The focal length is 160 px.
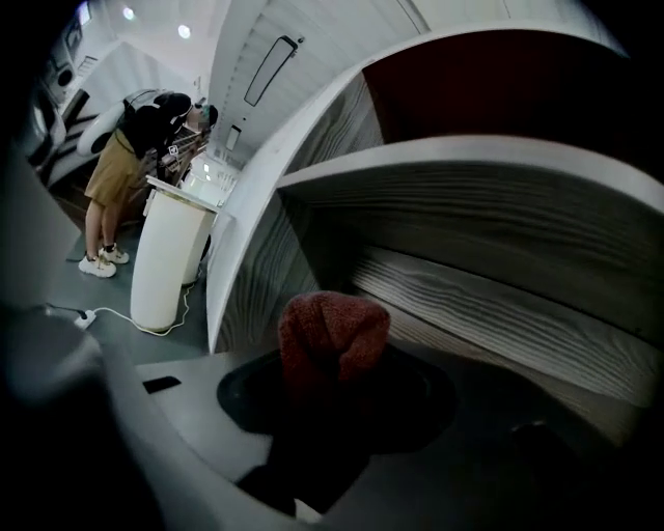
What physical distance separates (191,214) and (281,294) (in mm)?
867

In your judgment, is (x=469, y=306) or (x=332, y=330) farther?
(x=469, y=306)

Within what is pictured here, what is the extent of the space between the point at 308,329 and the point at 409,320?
0.371ft

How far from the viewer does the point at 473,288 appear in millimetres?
103

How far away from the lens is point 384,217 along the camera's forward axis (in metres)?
0.103

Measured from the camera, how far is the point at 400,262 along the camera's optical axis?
153 mm

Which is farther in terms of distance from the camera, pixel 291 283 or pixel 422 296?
pixel 291 283

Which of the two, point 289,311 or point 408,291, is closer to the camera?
point 289,311

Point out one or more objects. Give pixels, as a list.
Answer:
- shelf (498, 311)

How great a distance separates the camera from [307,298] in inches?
3.27

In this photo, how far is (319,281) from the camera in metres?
0.184

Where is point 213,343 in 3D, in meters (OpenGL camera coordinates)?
(-0.117, -0.079, -0.120)

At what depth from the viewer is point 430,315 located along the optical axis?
0.127 m

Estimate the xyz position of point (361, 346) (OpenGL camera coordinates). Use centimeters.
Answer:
(1.4, -4.3, -7.3)

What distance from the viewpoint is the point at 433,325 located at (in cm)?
12.5

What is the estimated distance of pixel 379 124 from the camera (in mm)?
177

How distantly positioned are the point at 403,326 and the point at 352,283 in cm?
7.9
